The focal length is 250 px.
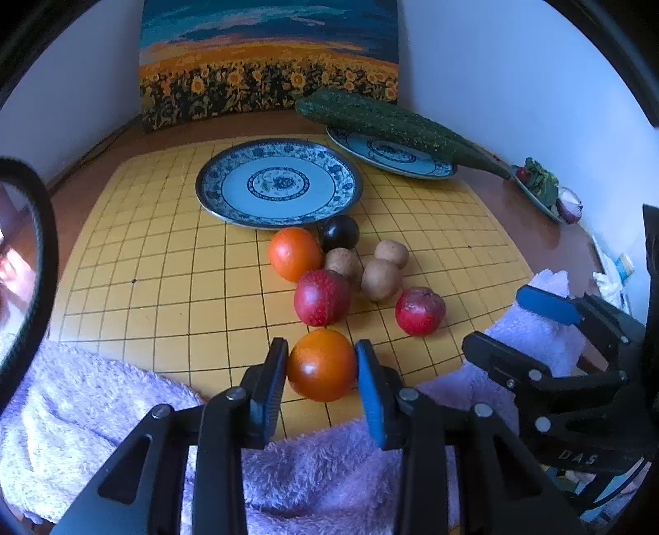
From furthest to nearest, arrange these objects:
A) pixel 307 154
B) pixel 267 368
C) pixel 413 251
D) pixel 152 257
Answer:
pixel 307 154 → pixel 413 251 → pixel 152 257 → pixel 267 368

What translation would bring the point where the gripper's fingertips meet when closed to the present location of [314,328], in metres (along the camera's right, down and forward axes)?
(-0.002, -0.007, 0.014)

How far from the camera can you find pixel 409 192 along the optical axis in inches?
9.48

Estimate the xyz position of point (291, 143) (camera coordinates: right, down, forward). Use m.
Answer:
(-0.030, -0.150, 0.246)

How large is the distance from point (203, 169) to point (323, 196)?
11.4cm

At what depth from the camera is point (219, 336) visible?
134 mm

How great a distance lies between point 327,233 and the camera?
0.530 feet

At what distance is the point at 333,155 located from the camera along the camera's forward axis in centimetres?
23.8

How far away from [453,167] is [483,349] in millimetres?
254

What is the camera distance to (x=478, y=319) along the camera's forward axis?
0.16 meters

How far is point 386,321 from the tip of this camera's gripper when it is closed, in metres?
0.05

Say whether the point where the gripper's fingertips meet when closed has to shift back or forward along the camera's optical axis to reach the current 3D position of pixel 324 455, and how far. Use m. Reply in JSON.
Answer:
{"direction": "back", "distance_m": 0.039}

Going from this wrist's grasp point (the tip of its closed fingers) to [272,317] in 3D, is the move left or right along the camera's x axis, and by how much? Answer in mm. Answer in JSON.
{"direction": "left", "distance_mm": 27}

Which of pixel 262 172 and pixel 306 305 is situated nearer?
pixel 306 305

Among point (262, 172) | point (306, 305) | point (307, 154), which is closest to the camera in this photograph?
point (306, 305)

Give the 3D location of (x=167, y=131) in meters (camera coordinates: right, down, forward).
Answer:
(-0.241, -0.236, 0.296)

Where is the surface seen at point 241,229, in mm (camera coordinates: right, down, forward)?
(-58, -38, 182)

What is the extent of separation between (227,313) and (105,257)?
12.7 centimetres

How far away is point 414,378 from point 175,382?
0.13 metres

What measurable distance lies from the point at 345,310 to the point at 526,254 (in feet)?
0.84

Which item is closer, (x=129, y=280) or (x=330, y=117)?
(x=129, y=280)

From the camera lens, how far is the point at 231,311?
5.65 inches

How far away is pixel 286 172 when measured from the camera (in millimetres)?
226

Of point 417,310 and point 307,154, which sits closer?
point 417,310

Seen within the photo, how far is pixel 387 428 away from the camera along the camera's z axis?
0.06 metres

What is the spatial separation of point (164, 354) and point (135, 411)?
0.04 metres

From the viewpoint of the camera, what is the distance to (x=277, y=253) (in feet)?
0.47
